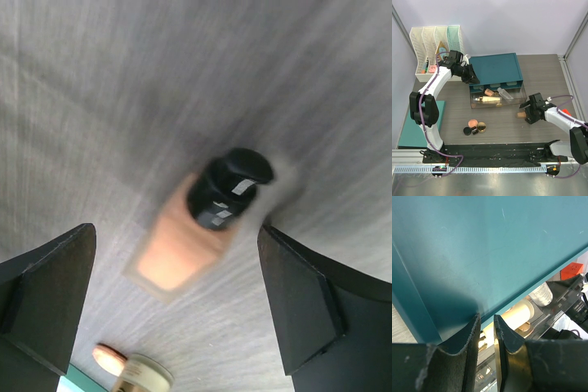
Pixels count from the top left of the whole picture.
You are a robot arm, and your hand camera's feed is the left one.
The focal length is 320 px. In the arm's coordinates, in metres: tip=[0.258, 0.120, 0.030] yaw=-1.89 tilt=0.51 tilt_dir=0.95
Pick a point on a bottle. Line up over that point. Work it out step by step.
Bottle: at (188, 237)
Where the gripper would land: (175, 234)
Offset right in the picture ≈ 0.010 m
Offset up in the picture ≈ 0.011 m
Picture right, in the arm's axes = (cos(yaw), sin(yaw)) = (cos(-1.89), sin(-1.89)) = (-0.314, -0.949)
Picture up, in the arm's axes = (-sin(yaw), cos(yaw)) = (0.949, -0.314)
Move = offset right * picture right + offset up * picture up = 0.010 * (-0.314, -0.949) + 0.011 * (0.949, -0.314) = (0.007, -0.013) m
New position = tip + move = (0.258, 0.120) + (0.007, -0.013) = (0.265, 0.107) m
Length of the move = sqrt(0.007^2 + (-0.013)^2) = 0.015 m
Lined up before the move (within 0.02 m)? 0.015 < 0.02, so yes
